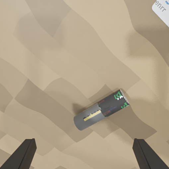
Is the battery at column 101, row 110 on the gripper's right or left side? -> Right
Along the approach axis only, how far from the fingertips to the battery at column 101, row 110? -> 5.5cm
